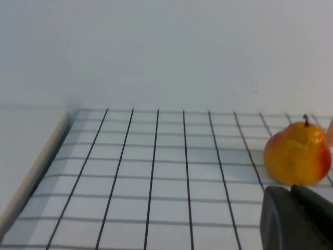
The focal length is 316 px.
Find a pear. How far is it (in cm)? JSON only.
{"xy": [297, 153], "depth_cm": 36.2}
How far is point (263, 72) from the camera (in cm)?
49.8
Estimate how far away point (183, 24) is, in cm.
45.7
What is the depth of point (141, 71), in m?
0.50
